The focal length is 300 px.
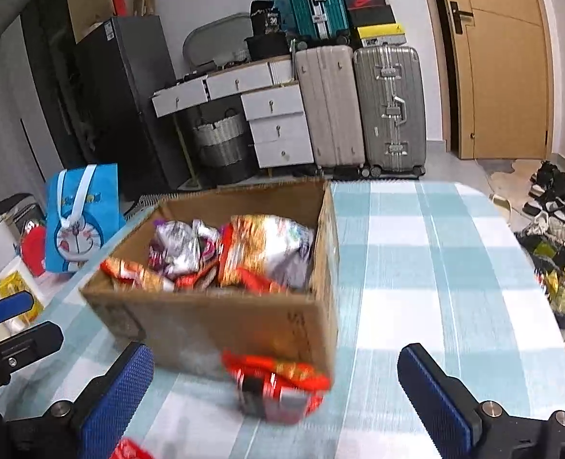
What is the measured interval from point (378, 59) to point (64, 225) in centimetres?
172.0

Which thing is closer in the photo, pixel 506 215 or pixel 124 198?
pixel 506 215

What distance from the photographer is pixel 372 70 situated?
5.018ft

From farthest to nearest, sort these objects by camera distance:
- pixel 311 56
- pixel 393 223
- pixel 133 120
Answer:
1. pixel 133 120
2. pixel 311 56
3. pixel 393 223

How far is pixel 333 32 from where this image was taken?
61.81 inches

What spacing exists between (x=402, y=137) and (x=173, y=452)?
6.169 ft

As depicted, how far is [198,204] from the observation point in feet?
1.152

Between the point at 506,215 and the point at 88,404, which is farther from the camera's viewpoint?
the point at 506,215

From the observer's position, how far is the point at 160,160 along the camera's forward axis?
2.239m

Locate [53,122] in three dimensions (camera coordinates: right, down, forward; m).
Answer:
(-2.376, -1.222, 2.298)

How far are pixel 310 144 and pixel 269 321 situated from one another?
188.3 centimetres

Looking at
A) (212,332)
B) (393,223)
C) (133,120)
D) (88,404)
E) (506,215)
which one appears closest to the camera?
(88,404)

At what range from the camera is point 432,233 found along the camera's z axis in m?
0.385

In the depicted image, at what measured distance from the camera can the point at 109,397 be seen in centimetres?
6.5

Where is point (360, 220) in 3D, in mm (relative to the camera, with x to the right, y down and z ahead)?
(120, -15, 448)

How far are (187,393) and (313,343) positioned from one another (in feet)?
0.500

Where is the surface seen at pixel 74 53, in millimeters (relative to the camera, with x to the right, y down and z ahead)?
(-1832, -1673, 1835)

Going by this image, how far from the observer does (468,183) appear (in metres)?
1.597

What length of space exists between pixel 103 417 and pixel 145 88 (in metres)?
2.517

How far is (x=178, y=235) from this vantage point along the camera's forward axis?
12.39 inches

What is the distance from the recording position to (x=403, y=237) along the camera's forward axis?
1.282 ft

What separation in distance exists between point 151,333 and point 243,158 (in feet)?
6.902

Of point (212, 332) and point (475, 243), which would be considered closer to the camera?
point (212, 332)
